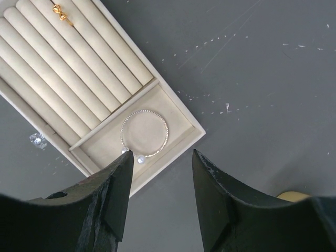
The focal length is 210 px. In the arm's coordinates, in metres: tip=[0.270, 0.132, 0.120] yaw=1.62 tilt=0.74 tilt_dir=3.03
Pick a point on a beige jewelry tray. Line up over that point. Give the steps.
Beige jewelry tray: at (31, 73)
Where the gripper would land: (151, 132)
Gap right in the picture ≈ -0.126 m
Gap up in the picture ≈ 0.064 m
Picture right, in the arm's axes = (cos(yaw), sin(yaw)) = (cos(1.62), sin(1.62)) = (-0.049, 0.999)
Picture up, in the arm's axes = (-sin(yaw), cos(yaw)) = (-0.999, -0.049)
Move = gap right · picture right + gap up · picture up = -0.126 · (-0.049, 0.999) + 0.064 · (-0.999, -0.049) = (-0.058, -0.129) m
Target = tip + move = (0.270, 0.132) + (-0.058, -0.129) = (0.212, 0.003) m
Distance to move = √((-0.058)² + (-0.129)²) = 0.141 m
Already lined up (within 0.02 m)? 0.141 ≥ 0.02, so no
